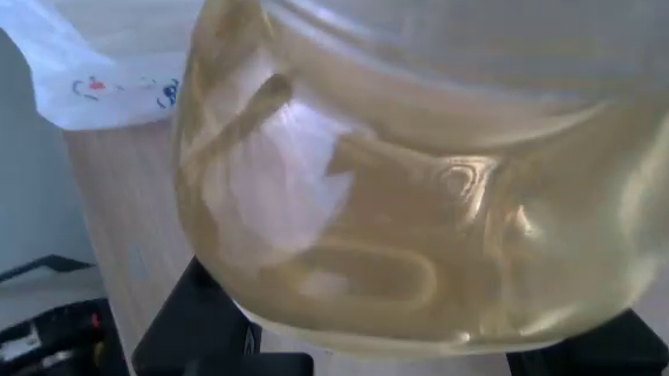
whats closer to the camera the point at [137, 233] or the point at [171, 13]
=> the point at [137, 233]
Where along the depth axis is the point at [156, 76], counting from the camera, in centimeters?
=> 39.5 cm
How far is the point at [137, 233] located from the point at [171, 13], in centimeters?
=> 26.0 cm
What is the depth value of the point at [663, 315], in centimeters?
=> 34.6 cm
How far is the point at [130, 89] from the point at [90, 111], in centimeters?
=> 4.8 cm
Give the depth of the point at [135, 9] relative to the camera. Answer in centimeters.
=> 43.0 cm
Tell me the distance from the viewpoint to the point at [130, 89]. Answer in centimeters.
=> 39.4 cm
